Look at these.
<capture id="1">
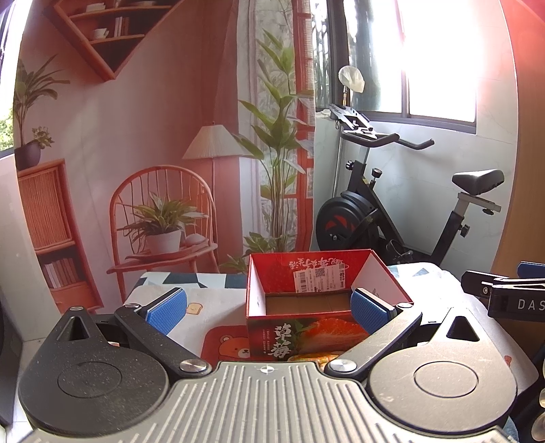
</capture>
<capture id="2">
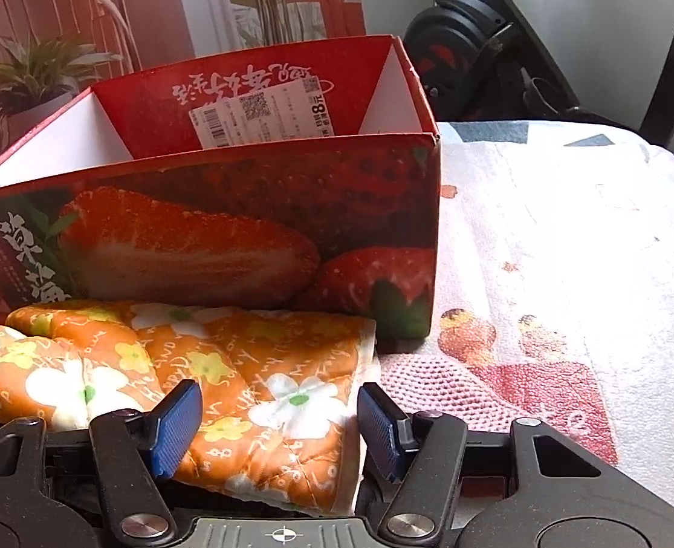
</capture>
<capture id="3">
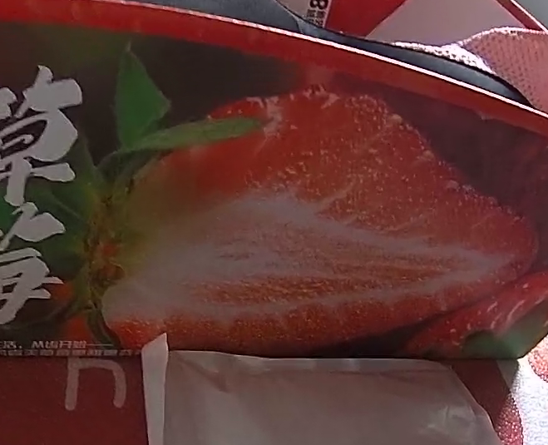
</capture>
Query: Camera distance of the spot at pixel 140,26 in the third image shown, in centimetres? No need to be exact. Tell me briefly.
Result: About 13 cm.
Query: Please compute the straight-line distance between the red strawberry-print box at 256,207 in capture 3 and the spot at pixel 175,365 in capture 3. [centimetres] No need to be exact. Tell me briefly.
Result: Roughly 7 cm.
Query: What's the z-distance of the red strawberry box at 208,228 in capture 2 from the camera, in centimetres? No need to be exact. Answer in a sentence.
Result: I'd estimate 22 cm.
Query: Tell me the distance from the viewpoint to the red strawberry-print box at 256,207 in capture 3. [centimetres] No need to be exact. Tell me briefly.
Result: Estimated at 17 cm.
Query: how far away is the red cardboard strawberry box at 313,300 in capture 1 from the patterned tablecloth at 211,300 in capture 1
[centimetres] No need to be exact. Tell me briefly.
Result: Estimated: 26 cm.
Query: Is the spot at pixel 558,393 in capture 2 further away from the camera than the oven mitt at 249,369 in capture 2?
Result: Yes
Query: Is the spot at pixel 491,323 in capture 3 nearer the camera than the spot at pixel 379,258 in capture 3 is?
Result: No
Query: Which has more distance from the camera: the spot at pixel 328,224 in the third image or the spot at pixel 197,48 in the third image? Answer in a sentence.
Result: That's the spot at pixel 328,224 in the third image.
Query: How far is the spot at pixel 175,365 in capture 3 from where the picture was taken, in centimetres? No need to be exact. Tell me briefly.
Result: 21 cm, roughly.
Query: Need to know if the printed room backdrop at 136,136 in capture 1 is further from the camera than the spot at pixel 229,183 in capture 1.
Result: No
